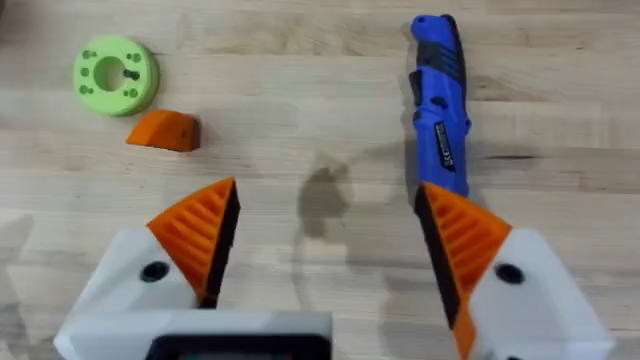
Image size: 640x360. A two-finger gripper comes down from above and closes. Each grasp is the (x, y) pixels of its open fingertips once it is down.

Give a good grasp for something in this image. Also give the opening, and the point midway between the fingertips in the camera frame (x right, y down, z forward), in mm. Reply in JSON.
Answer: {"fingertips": [[121, 75], [137, 34]], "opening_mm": 50, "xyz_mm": [-218, -134, 410]}

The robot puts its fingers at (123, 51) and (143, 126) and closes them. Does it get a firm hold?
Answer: No

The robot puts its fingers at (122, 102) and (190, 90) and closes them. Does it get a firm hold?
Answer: No

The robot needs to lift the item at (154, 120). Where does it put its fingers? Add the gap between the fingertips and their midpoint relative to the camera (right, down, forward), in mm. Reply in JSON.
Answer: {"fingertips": [[151, 90], [164, 168]], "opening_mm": 77, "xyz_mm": [-161, -43, 352]}

